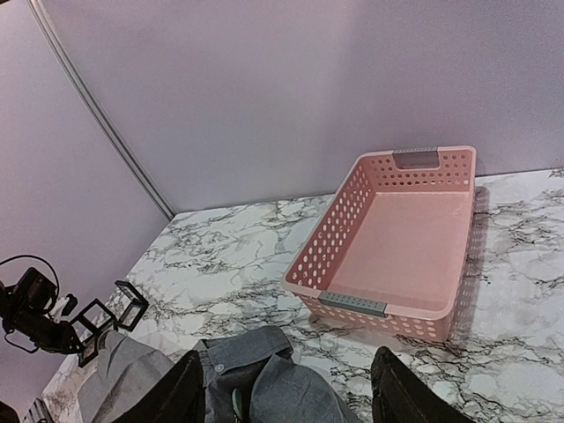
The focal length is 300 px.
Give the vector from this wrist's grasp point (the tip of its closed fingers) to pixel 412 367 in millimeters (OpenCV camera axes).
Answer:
(142, 120, 187)

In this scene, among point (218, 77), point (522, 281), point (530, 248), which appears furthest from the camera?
point (218, 77)

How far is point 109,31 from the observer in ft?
1.793

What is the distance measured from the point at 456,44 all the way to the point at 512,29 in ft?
0.300

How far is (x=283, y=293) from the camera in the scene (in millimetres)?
466

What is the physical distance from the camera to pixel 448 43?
1.109ft

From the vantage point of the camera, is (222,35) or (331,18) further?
(222,35)

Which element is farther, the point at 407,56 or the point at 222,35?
the point at 222,35

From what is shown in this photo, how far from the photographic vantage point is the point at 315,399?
293mm

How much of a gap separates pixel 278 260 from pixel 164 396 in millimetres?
477

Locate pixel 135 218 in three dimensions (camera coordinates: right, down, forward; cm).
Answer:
(-46.5, 2.7, 86.8)

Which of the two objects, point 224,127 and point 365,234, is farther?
point 224,127

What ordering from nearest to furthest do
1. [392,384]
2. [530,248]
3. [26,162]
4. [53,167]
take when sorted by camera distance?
[392,384]
[530,248]
[26,162]
[53,167]

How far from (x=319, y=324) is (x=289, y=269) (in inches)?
3.63

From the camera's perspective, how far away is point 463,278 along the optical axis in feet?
1.086

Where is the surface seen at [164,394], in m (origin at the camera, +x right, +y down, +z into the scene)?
(-0.031, 0.048, 0.064)

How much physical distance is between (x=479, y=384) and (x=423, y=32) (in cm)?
44.7

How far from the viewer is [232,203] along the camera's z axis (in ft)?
2.610

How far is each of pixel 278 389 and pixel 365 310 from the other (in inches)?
5.73

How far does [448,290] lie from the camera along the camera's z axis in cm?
32.8

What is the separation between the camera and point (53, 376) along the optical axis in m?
0.574

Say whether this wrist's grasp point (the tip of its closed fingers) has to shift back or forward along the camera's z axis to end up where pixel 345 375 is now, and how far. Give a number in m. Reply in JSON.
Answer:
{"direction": "forward", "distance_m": 0.218}

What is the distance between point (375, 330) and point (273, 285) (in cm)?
20.0

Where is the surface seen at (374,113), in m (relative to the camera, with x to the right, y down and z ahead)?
(0.152, -0.161, 0.467)

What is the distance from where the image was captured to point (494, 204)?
389 millimetres

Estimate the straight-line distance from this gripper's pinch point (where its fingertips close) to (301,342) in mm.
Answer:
311

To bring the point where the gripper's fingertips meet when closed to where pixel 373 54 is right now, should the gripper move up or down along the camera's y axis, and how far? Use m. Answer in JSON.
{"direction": "up", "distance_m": 0.289}
